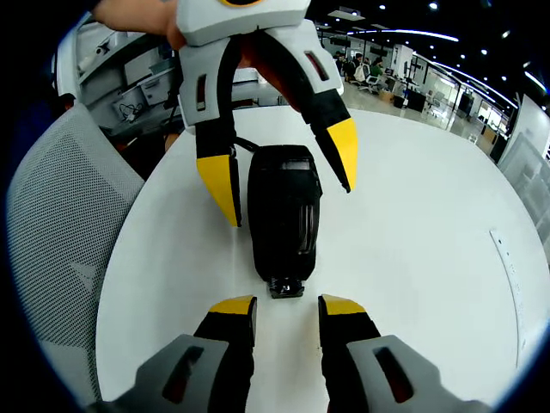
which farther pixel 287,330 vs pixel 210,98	Pixel 287,330
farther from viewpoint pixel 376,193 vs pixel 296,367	Pixel 376,193
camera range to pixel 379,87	3.684 meters
